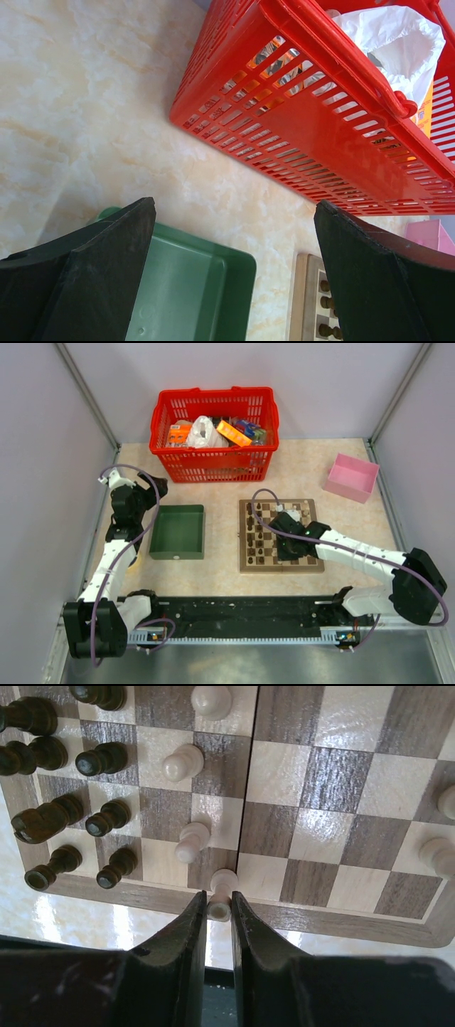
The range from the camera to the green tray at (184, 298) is 31.7 centimeters.
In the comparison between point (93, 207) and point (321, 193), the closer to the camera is point (93, 207).
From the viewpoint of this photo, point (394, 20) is 29.2 centimeters away.
